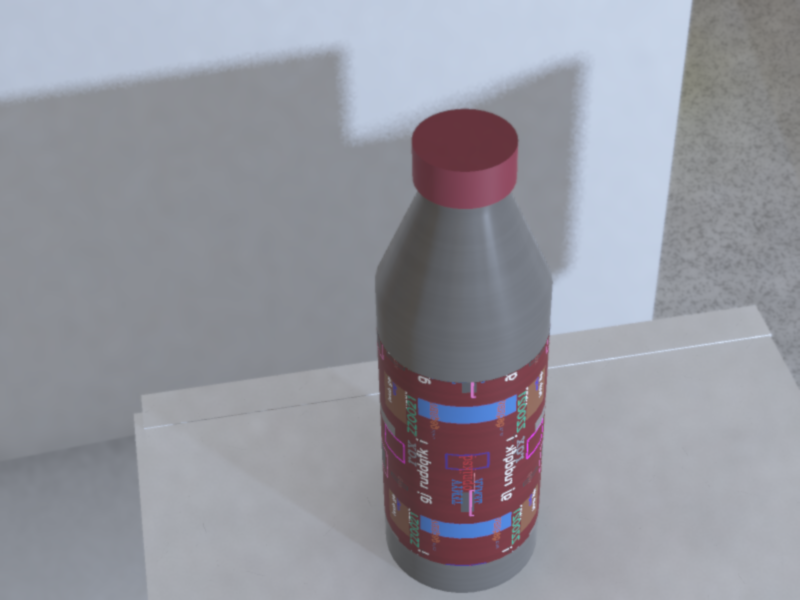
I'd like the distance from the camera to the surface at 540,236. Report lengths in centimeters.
About 93.7 centimetres.
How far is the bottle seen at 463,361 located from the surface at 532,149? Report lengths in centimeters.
About 46.4 centimetres.
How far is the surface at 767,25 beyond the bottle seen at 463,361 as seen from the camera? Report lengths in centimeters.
About 230.3 centimetres.
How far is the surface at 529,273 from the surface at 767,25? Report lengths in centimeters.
About 244.2 centimetres.
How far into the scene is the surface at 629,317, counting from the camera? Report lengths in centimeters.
About 100.5 centimetres.
